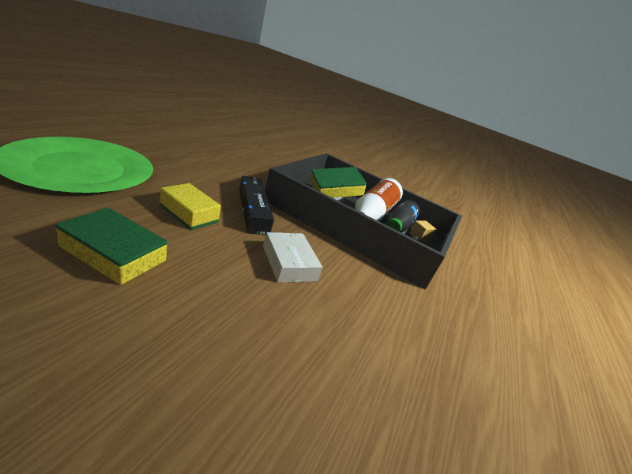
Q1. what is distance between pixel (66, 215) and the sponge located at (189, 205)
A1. 17.3 centimeters

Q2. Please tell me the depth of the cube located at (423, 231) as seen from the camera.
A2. 74.9 centimeters

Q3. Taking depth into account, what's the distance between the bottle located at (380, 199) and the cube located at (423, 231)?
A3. 14.3 centimeters

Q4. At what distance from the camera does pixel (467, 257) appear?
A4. 77.0 centimeters

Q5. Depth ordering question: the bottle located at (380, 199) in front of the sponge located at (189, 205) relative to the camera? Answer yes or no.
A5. no

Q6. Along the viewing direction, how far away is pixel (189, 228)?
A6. 55.0 centimeters

